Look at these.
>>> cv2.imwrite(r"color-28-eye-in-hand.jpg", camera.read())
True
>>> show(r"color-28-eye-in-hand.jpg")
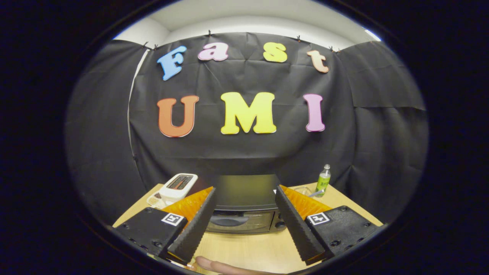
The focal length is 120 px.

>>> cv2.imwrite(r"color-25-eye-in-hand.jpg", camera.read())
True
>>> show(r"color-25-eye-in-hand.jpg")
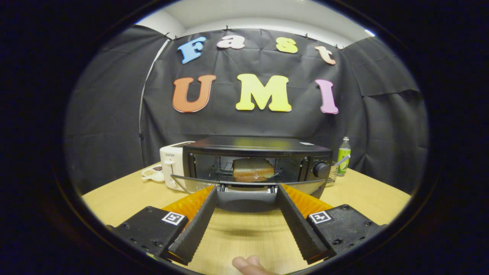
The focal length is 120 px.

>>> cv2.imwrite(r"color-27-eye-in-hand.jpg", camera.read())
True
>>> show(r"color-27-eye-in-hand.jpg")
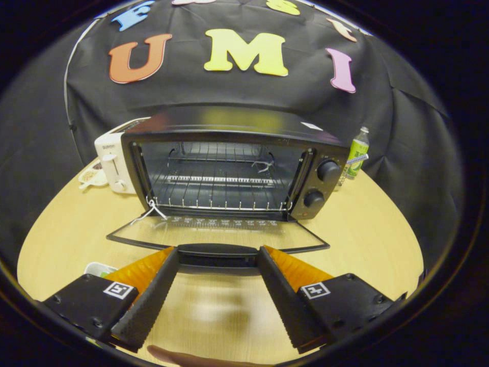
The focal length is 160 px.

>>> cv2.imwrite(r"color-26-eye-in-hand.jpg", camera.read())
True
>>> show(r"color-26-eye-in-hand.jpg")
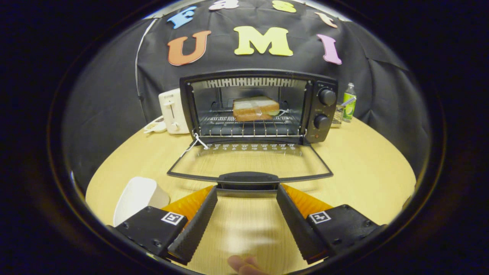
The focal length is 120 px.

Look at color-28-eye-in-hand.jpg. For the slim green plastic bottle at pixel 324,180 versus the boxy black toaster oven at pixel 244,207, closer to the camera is the boxy black toaster oven.
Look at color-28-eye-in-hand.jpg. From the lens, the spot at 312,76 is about 752 millimetres away.
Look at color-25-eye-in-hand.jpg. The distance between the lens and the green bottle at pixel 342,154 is 426 millimetres.
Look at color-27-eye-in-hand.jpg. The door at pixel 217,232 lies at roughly 292 millimetres from the camera.
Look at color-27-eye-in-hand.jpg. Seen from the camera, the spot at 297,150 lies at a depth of 246 millimetres.
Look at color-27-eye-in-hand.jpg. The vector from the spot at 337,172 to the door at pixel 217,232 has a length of 248 millimetres.
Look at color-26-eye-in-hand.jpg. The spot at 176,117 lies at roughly 308 millimetres from the camera.
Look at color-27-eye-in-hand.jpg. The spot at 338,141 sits 234 millimetres from the camera.
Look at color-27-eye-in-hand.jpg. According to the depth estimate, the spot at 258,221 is 328 millimetres from the camera.
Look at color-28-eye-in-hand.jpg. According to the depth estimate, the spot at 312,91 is 754 millimetres from the camera.
